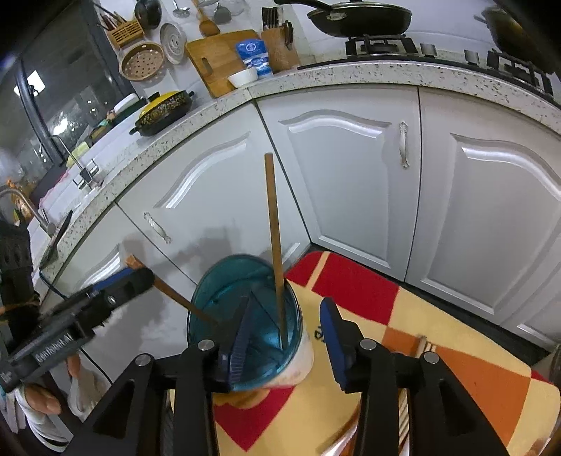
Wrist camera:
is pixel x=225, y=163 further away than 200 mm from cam yes
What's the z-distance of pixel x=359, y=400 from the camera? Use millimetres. 199 mm
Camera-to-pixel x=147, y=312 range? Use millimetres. 520 mm
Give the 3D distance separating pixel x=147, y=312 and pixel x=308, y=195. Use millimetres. 648 mm
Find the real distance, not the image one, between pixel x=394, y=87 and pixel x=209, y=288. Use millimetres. 441 mm
